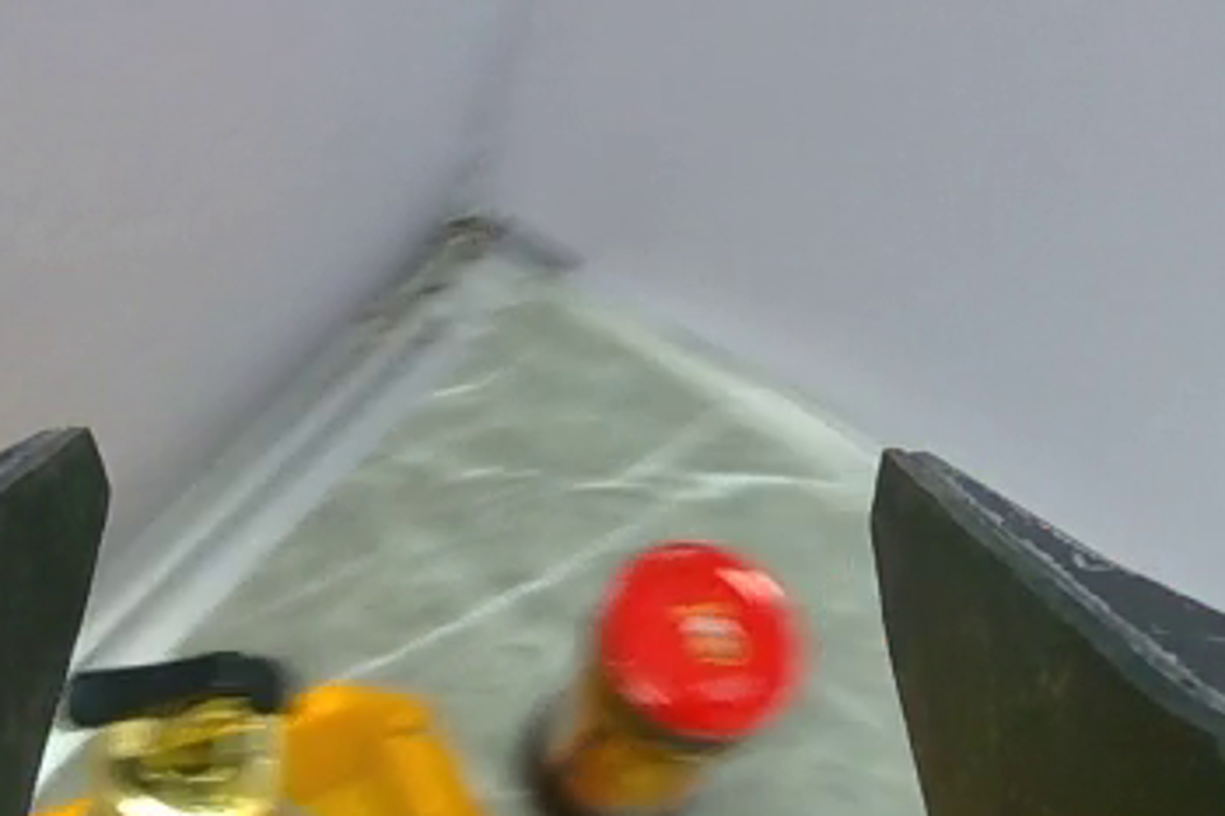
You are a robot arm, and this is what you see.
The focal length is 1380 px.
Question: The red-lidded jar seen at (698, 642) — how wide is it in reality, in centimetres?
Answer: It measures about 5.4 centimetres.

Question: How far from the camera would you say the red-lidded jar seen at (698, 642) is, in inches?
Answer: About 17.2 inches.

